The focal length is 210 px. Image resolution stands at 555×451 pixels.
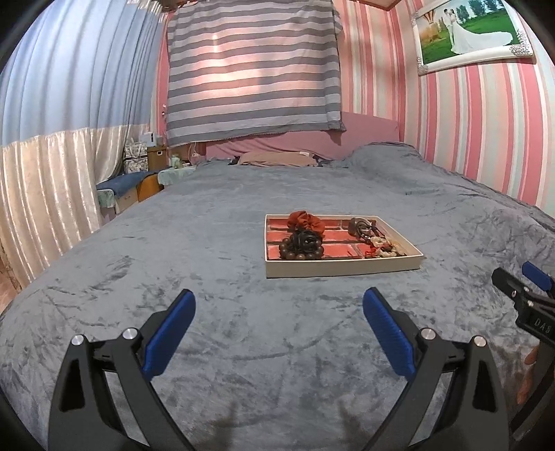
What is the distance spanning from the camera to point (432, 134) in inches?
54.12

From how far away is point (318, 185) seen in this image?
106.5cm

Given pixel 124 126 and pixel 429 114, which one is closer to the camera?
pixel 429 114

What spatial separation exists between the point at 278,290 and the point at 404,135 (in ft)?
7.445

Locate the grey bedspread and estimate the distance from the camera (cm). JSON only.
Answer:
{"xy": [208, 242], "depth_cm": 48.7}

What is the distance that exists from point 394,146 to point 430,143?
364mm

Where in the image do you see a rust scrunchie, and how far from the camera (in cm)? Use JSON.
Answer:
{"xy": [305, 221], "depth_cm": 52.7}

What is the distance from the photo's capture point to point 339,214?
686 mm

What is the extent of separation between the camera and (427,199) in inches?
30.50

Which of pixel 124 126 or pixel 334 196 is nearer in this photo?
pixel 334 196

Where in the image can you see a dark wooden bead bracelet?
(301, 250)

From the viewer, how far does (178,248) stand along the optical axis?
45.2cm

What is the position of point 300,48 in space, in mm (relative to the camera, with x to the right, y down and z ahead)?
(219, -1737, 1518)

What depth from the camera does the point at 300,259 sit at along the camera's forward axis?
0.406 meters

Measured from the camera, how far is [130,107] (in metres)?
1.526

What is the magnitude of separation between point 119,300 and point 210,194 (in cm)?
65.7

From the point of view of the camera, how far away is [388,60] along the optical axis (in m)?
1.625

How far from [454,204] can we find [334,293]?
2.278ft

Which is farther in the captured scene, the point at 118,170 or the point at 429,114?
the point at 118,170

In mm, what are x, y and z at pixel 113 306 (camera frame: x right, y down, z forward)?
(-275, 132, 259)

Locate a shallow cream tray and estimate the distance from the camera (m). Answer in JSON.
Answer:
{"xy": [341, 269], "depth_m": 0.370}

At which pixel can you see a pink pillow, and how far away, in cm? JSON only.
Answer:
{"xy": [278, 158], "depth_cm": 178.9}
